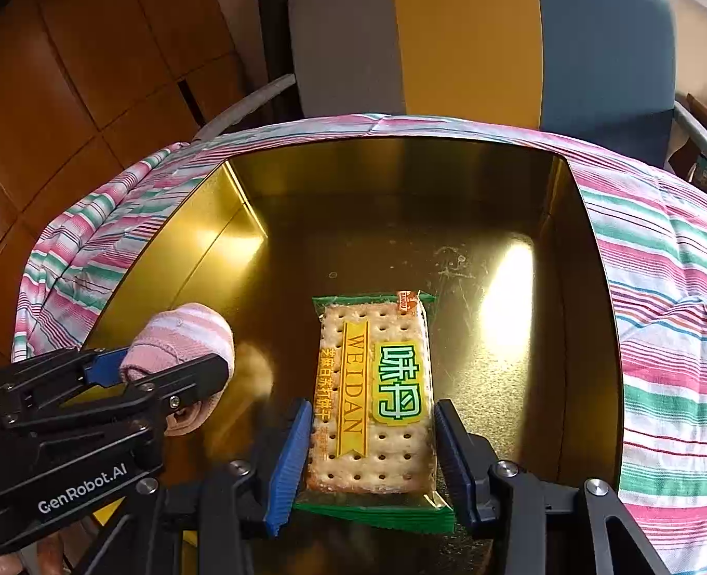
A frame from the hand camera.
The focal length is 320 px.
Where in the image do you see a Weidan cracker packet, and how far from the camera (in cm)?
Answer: (x=376, y=394), 11.7 centimeters
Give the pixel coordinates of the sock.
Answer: (x=184, y=331)
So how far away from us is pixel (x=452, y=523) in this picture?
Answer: Looking through the camera, pixel (x=452, y=523) is about 9.0 centimeters away.
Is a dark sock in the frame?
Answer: No
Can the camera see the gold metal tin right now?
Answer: Yes
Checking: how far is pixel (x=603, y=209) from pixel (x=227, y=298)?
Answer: The 3D distance between pixel (x=603, y=209) and pixel (x=227, y=298) comes to 29.9 centimeters.
